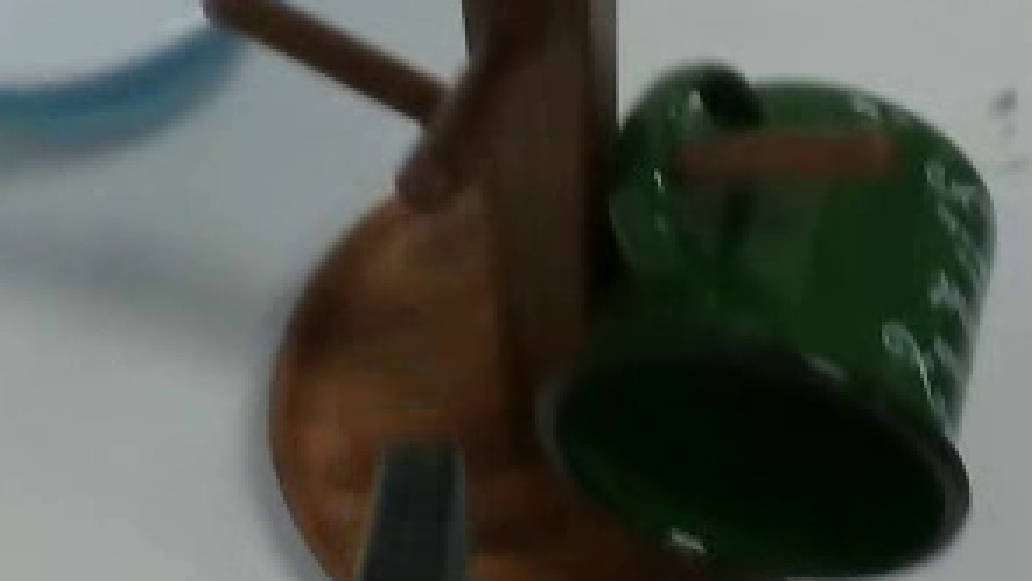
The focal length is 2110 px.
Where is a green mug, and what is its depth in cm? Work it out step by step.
Pixel: (704, 432)
Edges: (737, 568), (815, 84)
Apparent size = sqrt((815 - 737)^2 + (568 - 84)^2) = 490 px
Actual size ≈ 11.2 cm
Depth = focal length * actual size / apparent size = 2110 * 11.2 / 490 = 48.2 cm
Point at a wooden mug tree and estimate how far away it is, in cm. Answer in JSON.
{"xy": [449, 309], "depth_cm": 56.0}
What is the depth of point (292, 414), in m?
0.543
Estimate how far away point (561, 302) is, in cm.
46.2
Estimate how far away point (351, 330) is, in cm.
55.5
